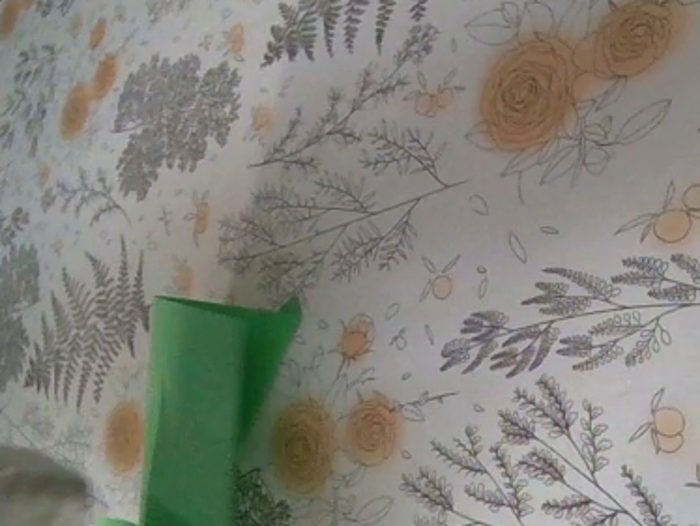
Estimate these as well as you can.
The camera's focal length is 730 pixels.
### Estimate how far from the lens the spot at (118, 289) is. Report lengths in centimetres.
45 cm.

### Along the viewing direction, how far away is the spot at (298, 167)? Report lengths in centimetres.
35 cm.

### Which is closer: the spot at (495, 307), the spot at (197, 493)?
The spot at (495, 307).

